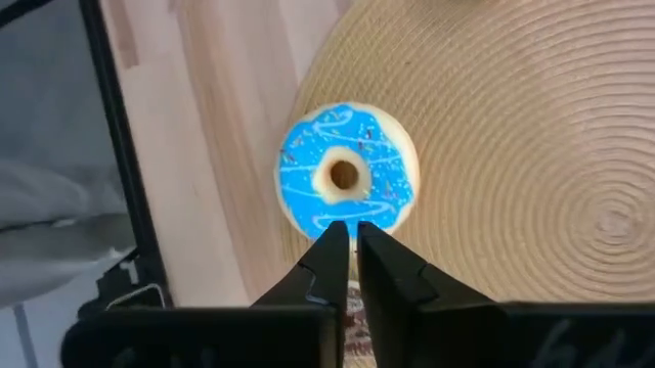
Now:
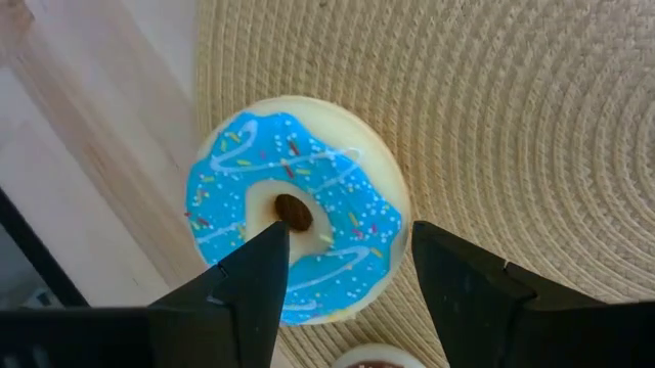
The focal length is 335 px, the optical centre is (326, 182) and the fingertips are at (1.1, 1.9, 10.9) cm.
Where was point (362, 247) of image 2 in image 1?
[386, 203]
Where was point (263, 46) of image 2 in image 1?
[362, 71]
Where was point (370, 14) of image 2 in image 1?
[433, 79]
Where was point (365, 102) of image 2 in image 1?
[411, 126]
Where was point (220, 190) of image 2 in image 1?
[312, 143]
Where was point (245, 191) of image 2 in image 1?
[327, 149]
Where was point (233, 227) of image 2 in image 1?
[310, 168]
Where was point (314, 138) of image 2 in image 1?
[383, 133]
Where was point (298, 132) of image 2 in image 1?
[375, 126]
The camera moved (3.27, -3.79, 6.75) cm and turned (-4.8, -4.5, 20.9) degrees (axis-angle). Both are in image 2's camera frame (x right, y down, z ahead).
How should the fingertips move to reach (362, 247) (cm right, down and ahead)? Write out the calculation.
Same point in image 1: (386, 203)
Lens distortion: small
Without the rotation = (386, 203) rotated by (4.8, 4.5, -20.9) degrees = (412, 148)
Shift in y = 148 − 247 = -99 px
Pixels from centre = 148 − 182 = -34 px
Depth = (focal length × move down − pixels from centre × move ahead) / shift = (335 × (-3.79) − (-34) × 6.75) / (-99) = (-1269.65 − (-229.5)) / (-99) = -1040.15 / (-99) = 10.5 cm
Right of the camera = (x − centre x) × depth / focal length = (362 − 326) × 10.5 / 335 = 1.1 cm
Down from the camera = (y − centre y) × depth / focal length = (247 − 182) × 10.5 / 335 = 2.0 cm
From the fingertips = (right, down, depth) − fingertips = (1.1, 2.0, 10.5) − (1.1, 1.9, 10.9) = (0.0, 0.1, -0.4) cm
Between the fingers? yes
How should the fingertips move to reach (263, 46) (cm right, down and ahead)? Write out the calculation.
Same point in image 1: (362, 71)
Lens distortion: small
Without the rotation = (362, 71) rotated by (4.8, 4.5, -20.9) degrees = (341, 28)
Shift in x = 341 − 263 = 78 px
Pixels from centre = 341 − 326 = 15 px
Depth = (focal length × move right − pixels from centre × move ahead) / shift = (335 × 3.27 − 15 × 6.75) / 78 = (1095.45 − 101.25) / 78 = 994.2 / 78 = 12.7 cm
Right of the camera = (x − centre x) × depth / focal length = (263 − 326) × 12.7 / 335 = -2.4 cm
Down from the camera = (y − centre y) × depth / focal length = (46 − 182) × 12.7 / 335 = -5.2 cm
From the fingertips = (right, down, depth) − fingertips = (-2.4, -5.2, 12.7) − (1.1, 1.9, 10.9) = (-3.5, -7.1, 1.8) cm
Between the fingers? no
